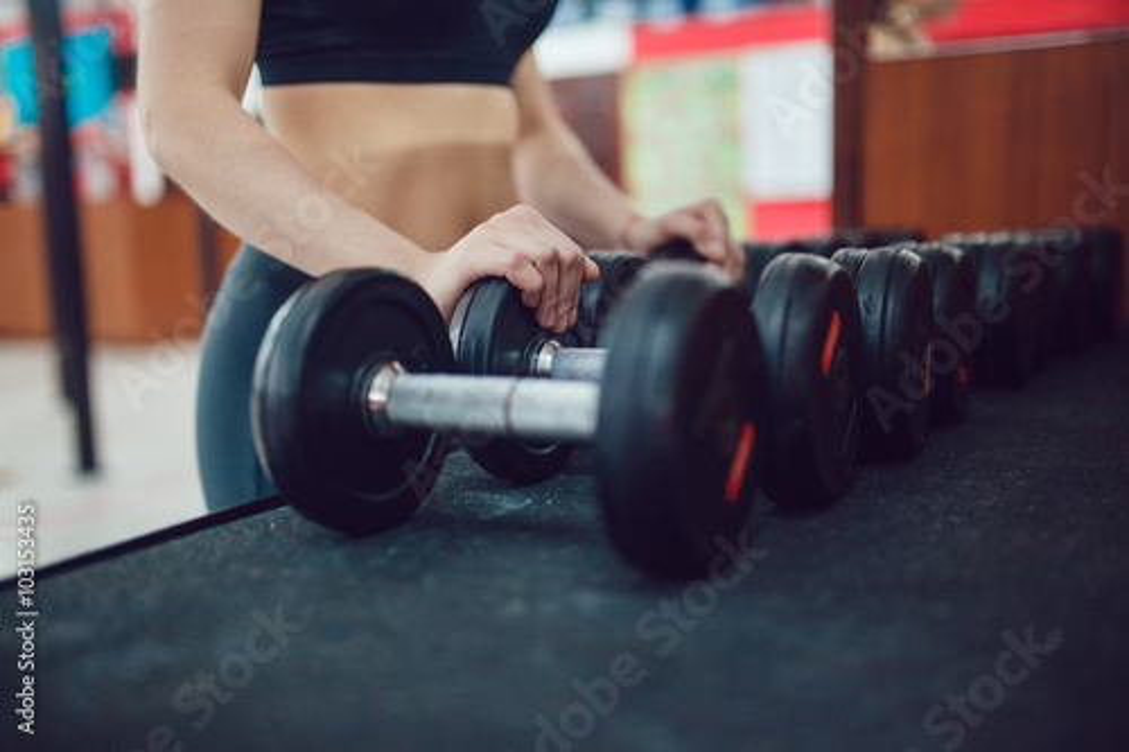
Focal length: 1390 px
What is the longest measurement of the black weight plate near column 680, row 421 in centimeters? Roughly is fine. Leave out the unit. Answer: 16
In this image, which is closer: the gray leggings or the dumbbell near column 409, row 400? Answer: dumbbell
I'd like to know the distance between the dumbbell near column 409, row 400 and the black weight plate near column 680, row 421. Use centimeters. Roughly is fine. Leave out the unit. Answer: 17
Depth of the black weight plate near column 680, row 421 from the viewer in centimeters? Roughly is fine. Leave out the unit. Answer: 69
